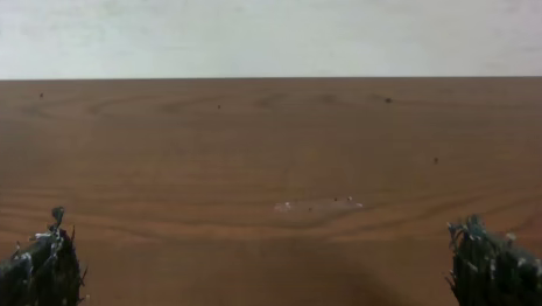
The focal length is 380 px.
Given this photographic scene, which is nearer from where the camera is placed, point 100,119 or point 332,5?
point 100,119

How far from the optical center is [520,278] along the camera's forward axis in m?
0.08

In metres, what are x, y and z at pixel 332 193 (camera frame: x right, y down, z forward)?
(0.060, 0.039, 0.375)

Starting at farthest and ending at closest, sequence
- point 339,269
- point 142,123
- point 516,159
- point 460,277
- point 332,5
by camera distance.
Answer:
point 332,5
point 142,123
point 516,159
point 339,269
point 460,277

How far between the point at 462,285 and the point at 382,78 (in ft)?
1.79

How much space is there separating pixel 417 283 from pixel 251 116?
293 mm

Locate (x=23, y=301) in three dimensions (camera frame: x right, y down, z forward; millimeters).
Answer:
(-51, 31, 77)

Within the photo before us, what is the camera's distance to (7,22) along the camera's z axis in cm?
54.1

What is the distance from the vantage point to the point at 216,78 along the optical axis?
0.60 metres

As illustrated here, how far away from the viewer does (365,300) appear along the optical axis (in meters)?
0.28

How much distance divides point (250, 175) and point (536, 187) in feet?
0.94

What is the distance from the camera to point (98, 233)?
333mm

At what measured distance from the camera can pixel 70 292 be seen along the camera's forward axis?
0.315 feet

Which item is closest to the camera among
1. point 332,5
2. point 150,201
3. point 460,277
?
point 460,277

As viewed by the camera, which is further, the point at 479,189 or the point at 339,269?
the point at 479,189

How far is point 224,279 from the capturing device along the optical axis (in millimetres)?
294

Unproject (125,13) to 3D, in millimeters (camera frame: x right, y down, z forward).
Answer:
(-216, -206, 540)

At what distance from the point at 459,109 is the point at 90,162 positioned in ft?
1.56

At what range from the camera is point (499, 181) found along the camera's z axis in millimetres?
388

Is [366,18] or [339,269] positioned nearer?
[339,269]

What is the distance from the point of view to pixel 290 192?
14.85 inches

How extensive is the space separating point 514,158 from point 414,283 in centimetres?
22.7

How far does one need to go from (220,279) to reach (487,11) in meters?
0.54
